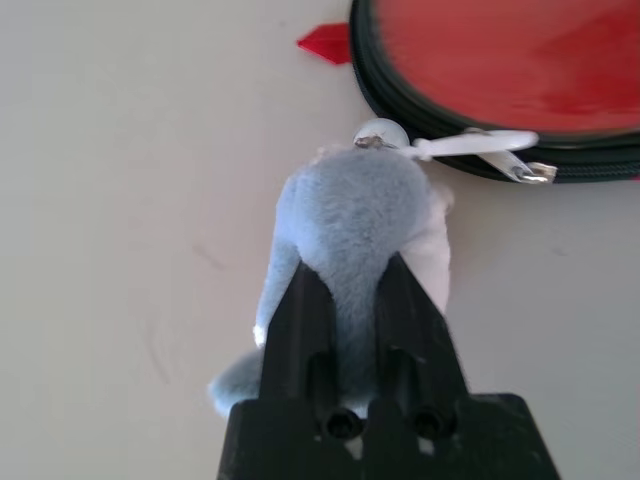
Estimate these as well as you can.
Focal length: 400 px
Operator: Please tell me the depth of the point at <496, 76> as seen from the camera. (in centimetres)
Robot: 18.1 centimetres
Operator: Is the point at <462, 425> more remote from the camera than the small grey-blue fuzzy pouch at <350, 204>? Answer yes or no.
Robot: no
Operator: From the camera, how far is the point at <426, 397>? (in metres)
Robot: 0.071 metres
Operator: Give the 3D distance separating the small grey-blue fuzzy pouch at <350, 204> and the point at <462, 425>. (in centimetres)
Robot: 6.7 centimetres
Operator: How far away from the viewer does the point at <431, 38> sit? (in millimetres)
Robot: 193 millimetres
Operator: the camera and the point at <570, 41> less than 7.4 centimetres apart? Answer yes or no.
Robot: no
